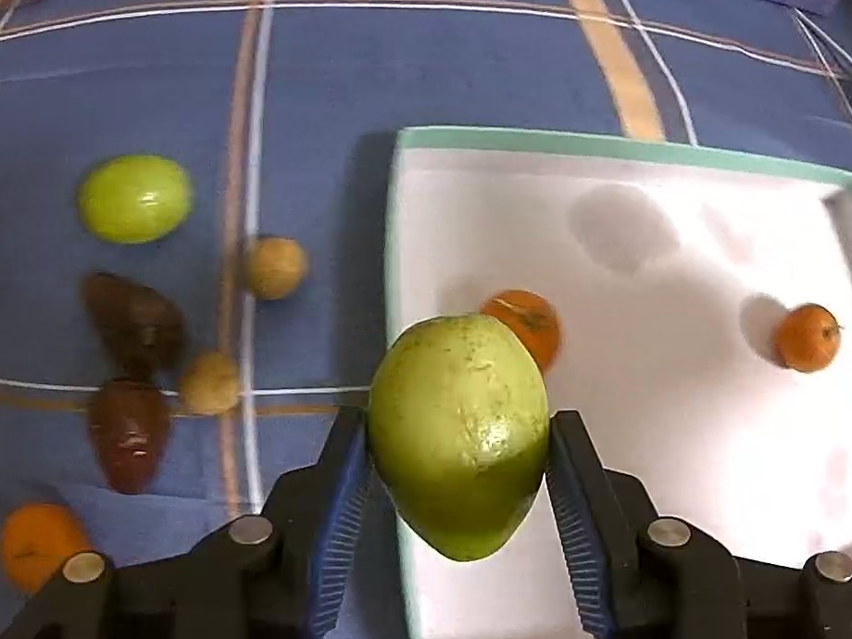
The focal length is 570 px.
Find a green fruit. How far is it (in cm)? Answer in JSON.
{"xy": [460, 417], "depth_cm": 10.0}
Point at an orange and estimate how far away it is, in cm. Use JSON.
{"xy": [512, 305], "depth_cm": 21.4}
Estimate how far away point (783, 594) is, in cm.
6.4
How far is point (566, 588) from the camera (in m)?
0.20
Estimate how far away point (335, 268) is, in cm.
24.0
